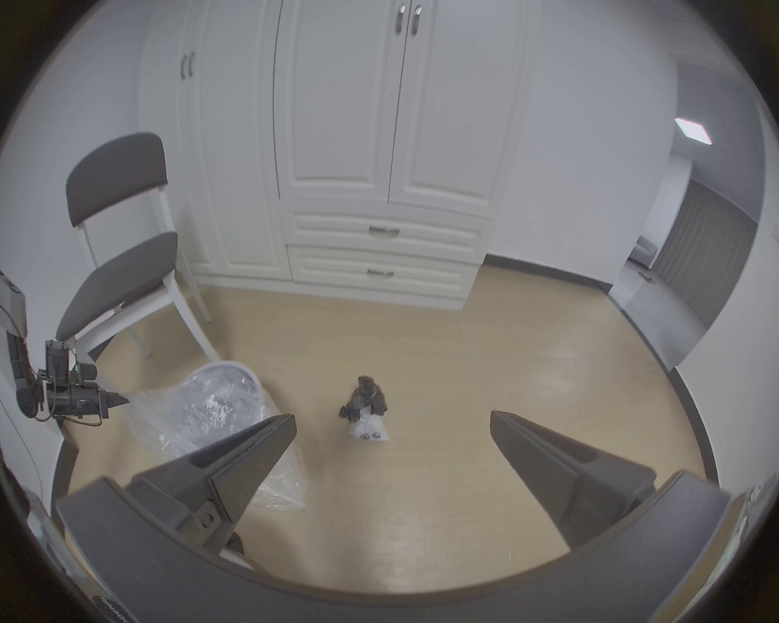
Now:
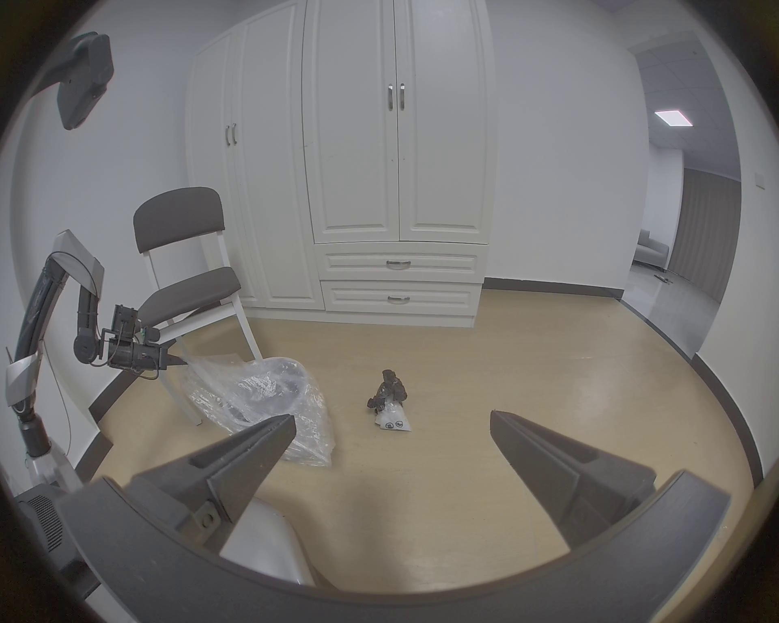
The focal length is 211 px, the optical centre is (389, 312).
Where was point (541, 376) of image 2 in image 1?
[530, 375]
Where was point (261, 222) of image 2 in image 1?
[215, 171]
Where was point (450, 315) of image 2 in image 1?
[439, 296]
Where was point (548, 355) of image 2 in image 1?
[538, 350]
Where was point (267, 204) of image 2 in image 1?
[223, 148]
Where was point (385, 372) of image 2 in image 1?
[361, 379]
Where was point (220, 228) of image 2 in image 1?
[162, 182]
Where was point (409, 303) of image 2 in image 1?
[392, 278]
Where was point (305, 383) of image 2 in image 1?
[259, 404]
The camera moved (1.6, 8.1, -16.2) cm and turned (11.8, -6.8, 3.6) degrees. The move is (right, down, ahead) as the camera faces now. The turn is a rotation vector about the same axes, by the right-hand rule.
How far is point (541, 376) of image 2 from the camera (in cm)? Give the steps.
In image 1: (530, 375)
Lens distortion: too large to triangulate
Depth ≈ 75.2 cm
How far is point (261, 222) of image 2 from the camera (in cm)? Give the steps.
In image 1: (215, 171)
Lens distortion: too large to triangulate
Depth ≈ 89.8 cm
